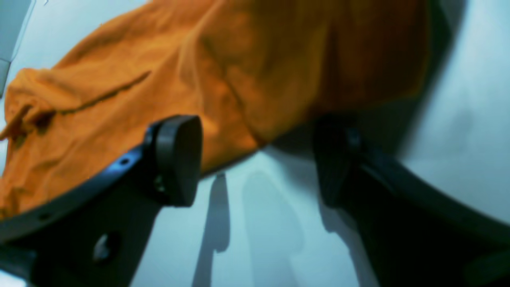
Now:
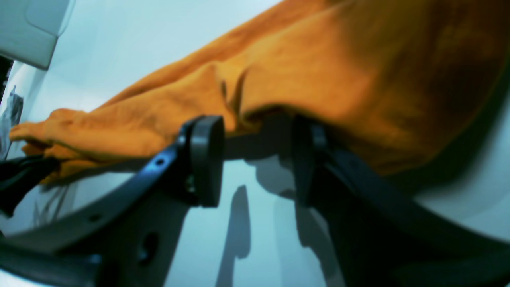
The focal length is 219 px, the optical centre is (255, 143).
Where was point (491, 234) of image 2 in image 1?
hidden
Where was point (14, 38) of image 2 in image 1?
out of view
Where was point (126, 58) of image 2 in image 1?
hidden
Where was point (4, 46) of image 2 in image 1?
out of view
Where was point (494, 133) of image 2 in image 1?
[418, 120]
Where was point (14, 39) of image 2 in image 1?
out of view
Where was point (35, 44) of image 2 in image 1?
out of view
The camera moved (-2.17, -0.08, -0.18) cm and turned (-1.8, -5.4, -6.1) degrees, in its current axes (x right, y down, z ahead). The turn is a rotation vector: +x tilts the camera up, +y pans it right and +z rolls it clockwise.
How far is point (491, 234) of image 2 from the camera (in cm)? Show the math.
Same point in image 1: hidden, so can't triangulate
Estimated depth ≈ 9.7 cm
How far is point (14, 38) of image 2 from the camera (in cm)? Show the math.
Same point in image 1: out of view, so can't triangulate
Estimated depth ≈ 54.4 cm
